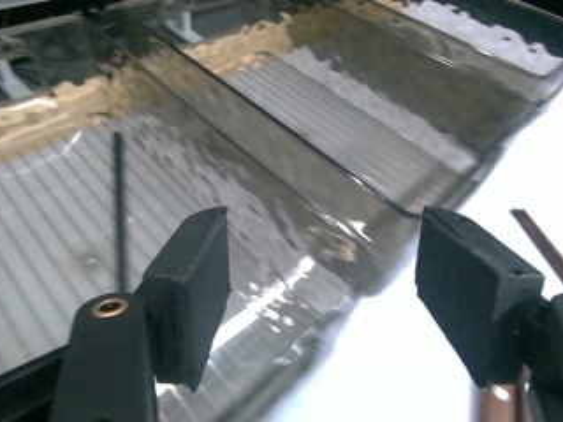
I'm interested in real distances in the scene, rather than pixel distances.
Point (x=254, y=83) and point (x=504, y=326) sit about 33 cm from each other.
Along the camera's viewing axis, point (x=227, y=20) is 35 cm out.
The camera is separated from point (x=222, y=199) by 23 cm.
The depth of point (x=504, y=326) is 7 cm.
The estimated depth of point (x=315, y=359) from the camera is 20 cm.
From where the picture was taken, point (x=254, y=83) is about 36 cm away.
